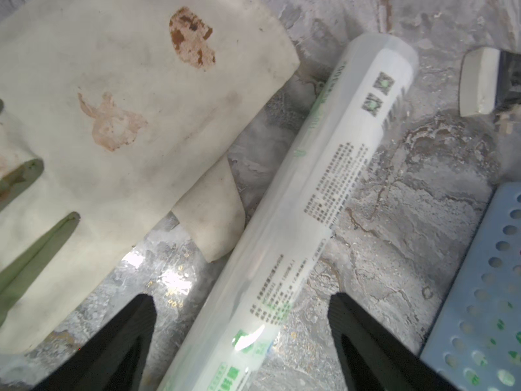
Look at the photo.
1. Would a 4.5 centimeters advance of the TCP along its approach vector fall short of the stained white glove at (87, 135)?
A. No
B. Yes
B
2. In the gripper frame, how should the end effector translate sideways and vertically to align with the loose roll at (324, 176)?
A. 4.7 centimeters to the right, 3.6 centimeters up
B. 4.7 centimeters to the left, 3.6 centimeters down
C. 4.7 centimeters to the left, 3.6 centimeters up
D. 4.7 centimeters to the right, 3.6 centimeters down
A
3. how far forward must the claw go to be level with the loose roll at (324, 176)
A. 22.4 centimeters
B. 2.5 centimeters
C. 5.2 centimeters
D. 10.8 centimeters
C
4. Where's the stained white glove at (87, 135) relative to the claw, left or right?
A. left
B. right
A
